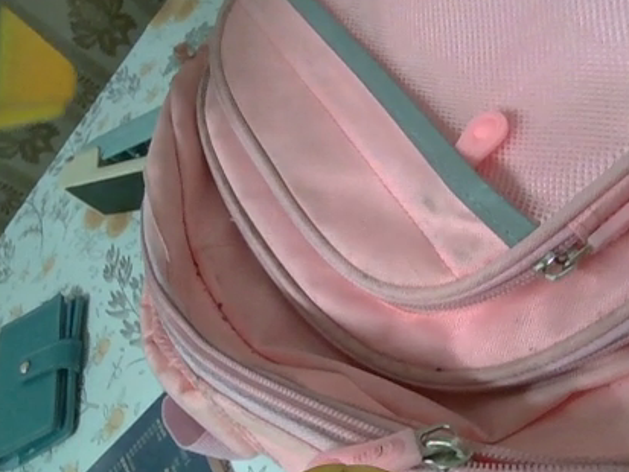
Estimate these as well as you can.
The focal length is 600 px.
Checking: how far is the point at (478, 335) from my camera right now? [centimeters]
About 18.8 centimeters.
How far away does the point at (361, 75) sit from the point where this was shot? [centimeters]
About 24.0 centimeters.
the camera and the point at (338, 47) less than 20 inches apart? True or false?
True.
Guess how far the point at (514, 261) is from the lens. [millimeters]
About 170 millimeters.
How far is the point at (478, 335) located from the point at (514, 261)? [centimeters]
About 3.1 centimeters.
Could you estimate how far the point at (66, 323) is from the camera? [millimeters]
About 412 millimeters.
